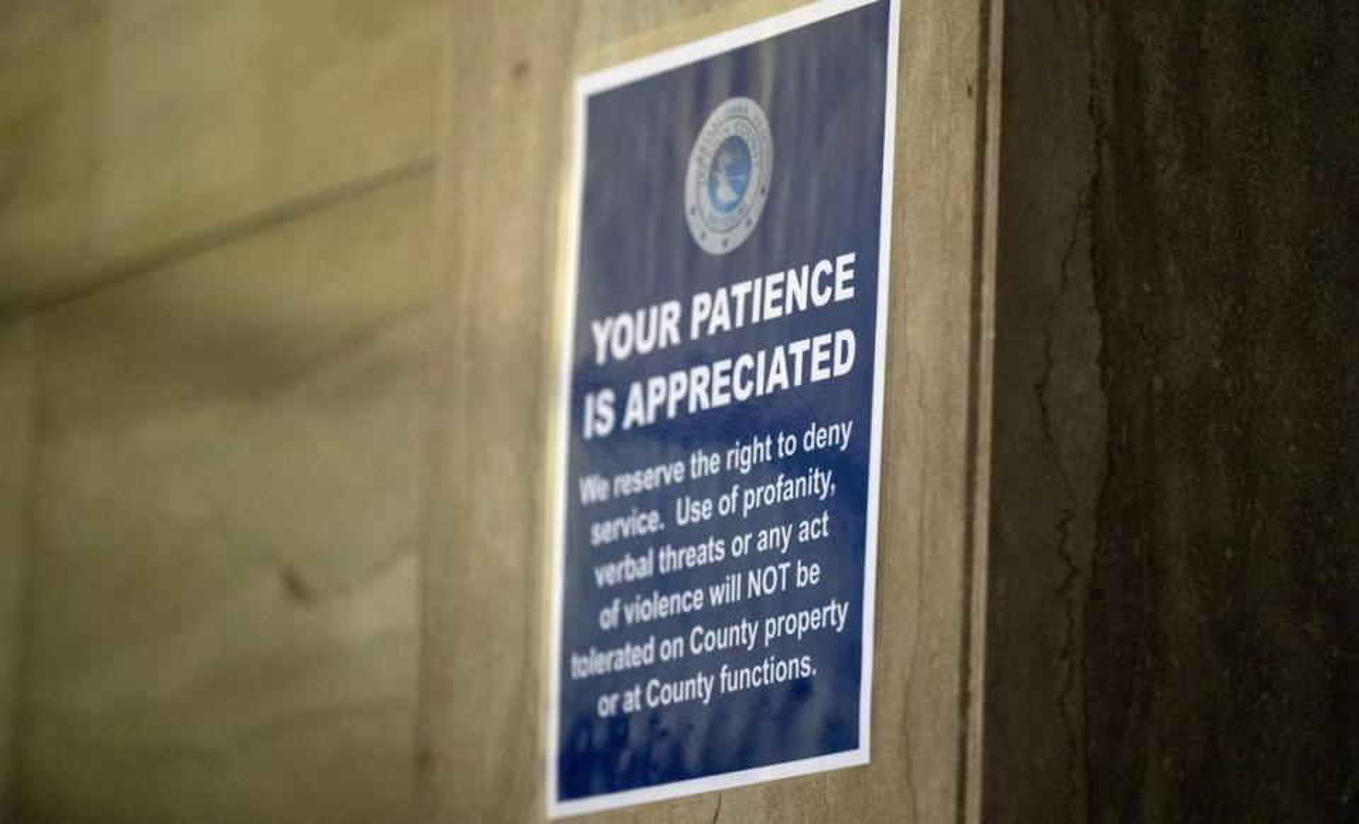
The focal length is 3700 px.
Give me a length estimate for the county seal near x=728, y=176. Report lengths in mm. It's about 88 mm long.
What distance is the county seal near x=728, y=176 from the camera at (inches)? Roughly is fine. Roughly 81 in from the viewpoint.
